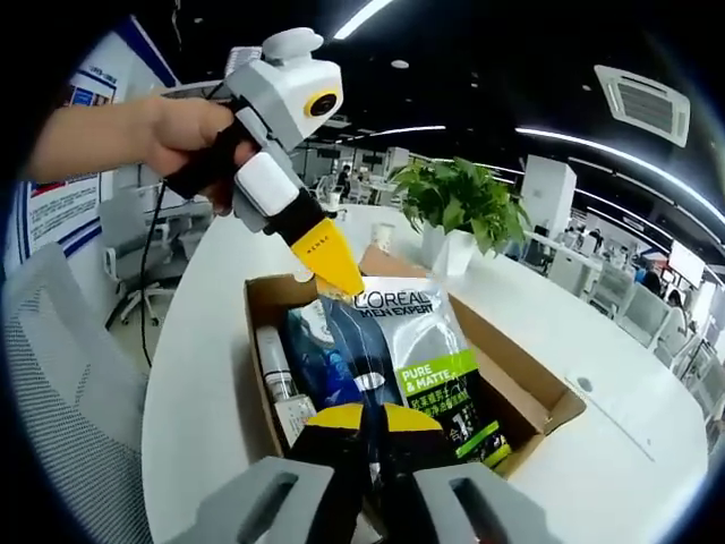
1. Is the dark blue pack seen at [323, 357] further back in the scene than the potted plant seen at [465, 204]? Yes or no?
no
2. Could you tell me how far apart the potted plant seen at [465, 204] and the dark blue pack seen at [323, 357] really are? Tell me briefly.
Approximately 47.0 cm.
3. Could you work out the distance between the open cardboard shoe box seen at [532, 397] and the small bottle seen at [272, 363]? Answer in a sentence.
It's about 31.5 cm.
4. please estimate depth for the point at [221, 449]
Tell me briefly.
Looks like 14.8 cm.
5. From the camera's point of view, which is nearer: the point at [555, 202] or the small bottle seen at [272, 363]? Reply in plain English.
The small bottle seen at [272, 363], by the look of it.
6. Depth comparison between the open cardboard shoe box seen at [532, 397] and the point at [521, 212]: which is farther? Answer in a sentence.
The point at [521, 212] is deeper.
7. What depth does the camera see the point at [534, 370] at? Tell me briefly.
Depth: 24.9 cm.
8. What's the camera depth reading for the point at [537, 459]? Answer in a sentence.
That's 16.8 cm.
